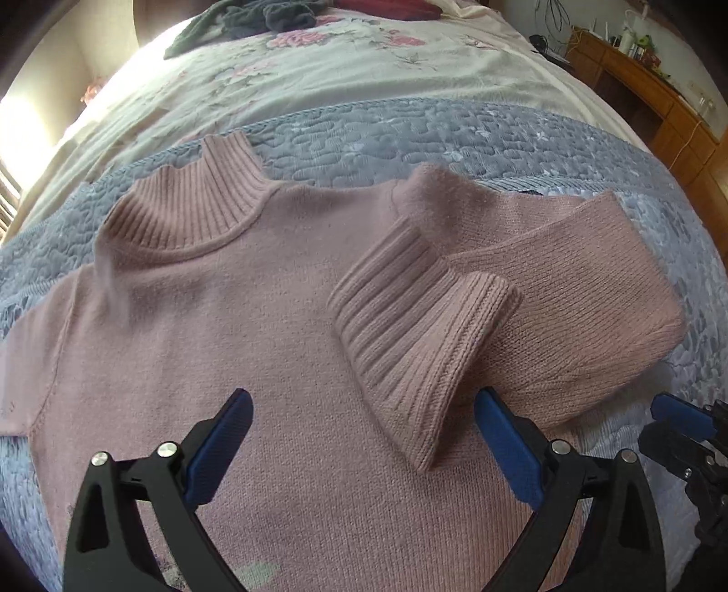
Q: Ranking the spot at pixel (360, 534) and the bed at (364, 68) by distance from the camera, which comes out farther?
A: The farther one is the bed at (364, 68).
Q: Please report the distance between the lens and the sweater at (273, 319). A rough figure will do.
A: I'd say 16 centimetres.
Q: Estimate the camera's range to the spot at pixel (440, 193). A rough figure will do.
A: Roughly 17 centimetres from the viewpoint.
Q: Compare the depth of the spot at pixel (503, 197) and the spot at pixel (313, 329). Which is farther?
A: the spot at pixel (503, 197)
Q: Which of the spot at pixel (311, 472) and the spot at pixel (209, 255) is at the greater distance from the camera?
A: The spot at pixel (209, 255), it's more distant.
Q: How much distance separates the camera from the spot at pixel (304, 342)? A rough figure will do.
A: It's 15 centimetres away.
